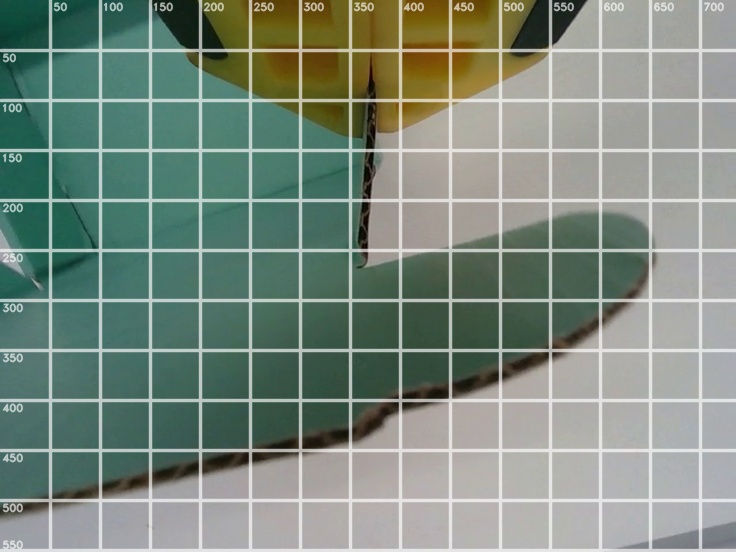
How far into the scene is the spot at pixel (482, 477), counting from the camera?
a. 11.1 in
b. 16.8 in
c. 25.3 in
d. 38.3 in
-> a. 11.1 in
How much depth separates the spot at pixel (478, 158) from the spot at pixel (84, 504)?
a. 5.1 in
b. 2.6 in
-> b. 2.6 in
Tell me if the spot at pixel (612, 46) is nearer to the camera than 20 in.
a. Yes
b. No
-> a. Yes
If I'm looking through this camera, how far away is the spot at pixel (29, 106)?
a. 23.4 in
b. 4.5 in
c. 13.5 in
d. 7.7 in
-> d. 7.7 in
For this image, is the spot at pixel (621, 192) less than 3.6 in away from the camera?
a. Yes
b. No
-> b. No
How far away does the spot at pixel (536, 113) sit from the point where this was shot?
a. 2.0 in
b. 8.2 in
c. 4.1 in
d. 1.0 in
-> b. 8.2 in
